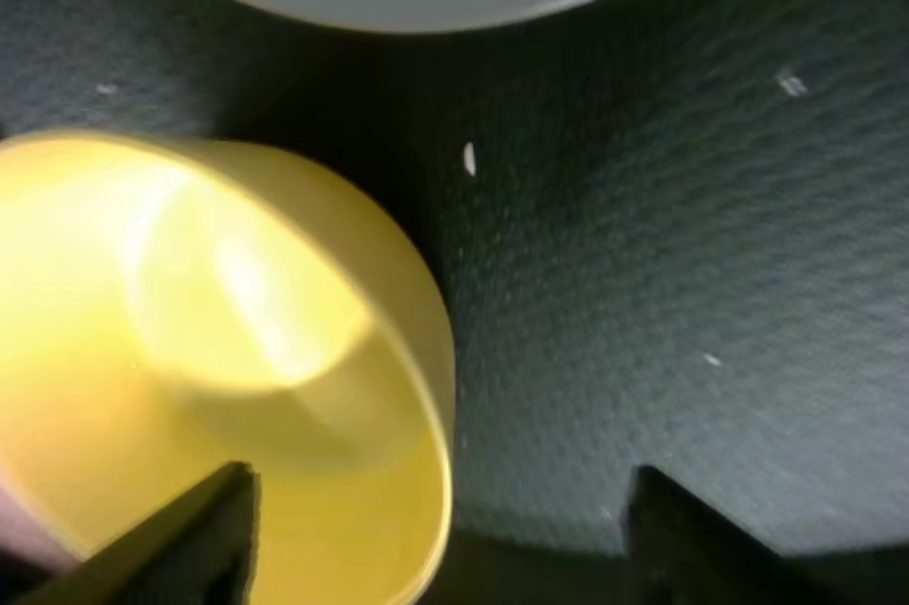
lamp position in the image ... not visible
